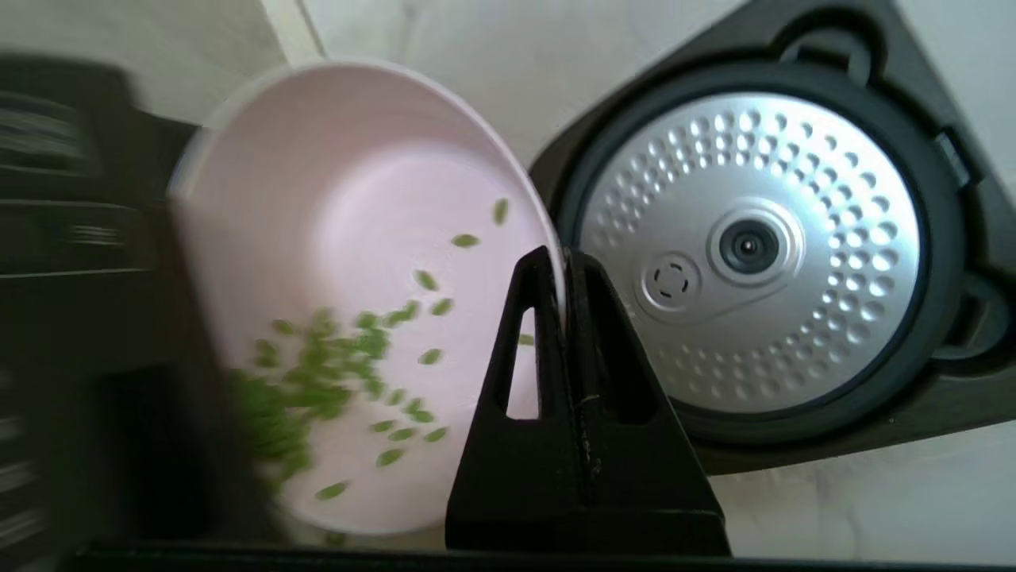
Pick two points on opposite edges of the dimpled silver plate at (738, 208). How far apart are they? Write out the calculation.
Physical span ≈ 19.6 cm
Opposite edges: (679, 108), (843, 384)
Apparent span = √((843 - 679)² + (384 - 108)²) = 321 px
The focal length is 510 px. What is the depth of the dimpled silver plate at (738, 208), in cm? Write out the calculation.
Depth = focal length · physical span / apparent span = 510 · 19.6 / 321 = 31.1 cm
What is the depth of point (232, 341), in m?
0.162
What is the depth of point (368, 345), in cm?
17.9
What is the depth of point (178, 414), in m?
0.128
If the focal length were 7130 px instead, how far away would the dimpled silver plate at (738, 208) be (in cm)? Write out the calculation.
Depth = focal length · physical span / apparent span = 7130 · 19.6 / 321 = 435.4 cm
